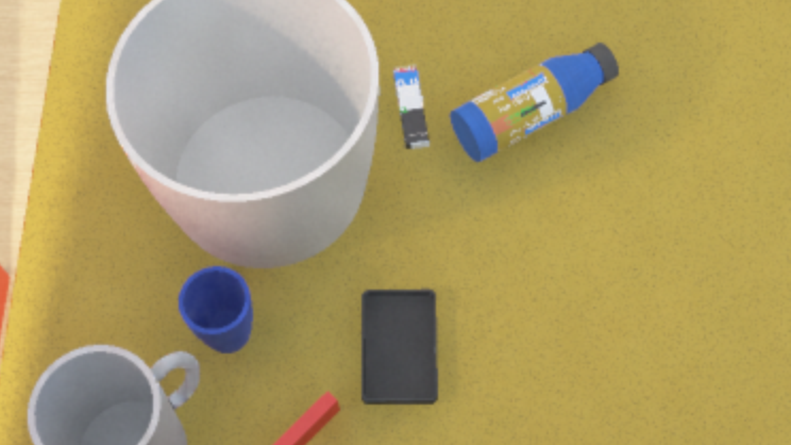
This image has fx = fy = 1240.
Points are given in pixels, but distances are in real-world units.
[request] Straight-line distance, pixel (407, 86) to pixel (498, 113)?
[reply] 9cm.
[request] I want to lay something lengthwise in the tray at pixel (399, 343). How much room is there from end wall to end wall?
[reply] 8cm.
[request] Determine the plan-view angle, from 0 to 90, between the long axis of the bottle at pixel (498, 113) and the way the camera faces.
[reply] 62°.
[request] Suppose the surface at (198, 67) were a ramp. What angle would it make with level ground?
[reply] 83°.
